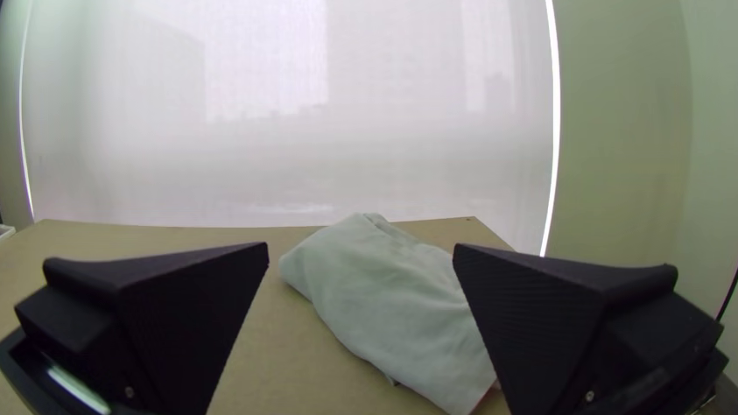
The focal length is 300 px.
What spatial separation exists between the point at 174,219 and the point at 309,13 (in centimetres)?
60.4

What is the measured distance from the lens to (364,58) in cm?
58.9

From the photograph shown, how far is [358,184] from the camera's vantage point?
0.671 meters

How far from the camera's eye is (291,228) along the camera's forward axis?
0.548 m

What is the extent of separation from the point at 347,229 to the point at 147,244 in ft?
1.288

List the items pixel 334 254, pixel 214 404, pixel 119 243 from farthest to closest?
1. pixel 119 243
2. pixel 334 254
3. pixel 214 404

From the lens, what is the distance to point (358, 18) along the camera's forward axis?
1.840 feet

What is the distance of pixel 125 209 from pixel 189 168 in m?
0.275

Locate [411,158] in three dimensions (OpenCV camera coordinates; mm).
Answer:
(96, -108, 664)

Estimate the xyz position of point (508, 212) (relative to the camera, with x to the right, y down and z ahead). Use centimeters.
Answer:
(36.2, 1.9, 72.6)

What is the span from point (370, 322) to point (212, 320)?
0.216m

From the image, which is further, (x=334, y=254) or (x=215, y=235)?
(x=215, y=235)

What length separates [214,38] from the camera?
21.33 inches

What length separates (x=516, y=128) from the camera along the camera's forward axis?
661 mm

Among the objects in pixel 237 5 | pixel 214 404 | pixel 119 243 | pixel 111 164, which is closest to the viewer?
pixel 214 404

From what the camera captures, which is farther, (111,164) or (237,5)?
(111,164)

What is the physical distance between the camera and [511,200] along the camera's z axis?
0.717 m

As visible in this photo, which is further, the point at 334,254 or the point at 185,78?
the point at 185,78

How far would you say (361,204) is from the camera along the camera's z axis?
68.6cm

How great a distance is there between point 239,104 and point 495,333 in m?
0.665

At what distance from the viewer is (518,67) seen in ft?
2.021

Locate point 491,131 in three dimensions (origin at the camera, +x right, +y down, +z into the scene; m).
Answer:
(0.294, -0.175, 0.659)

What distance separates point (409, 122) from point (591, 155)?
0.532m
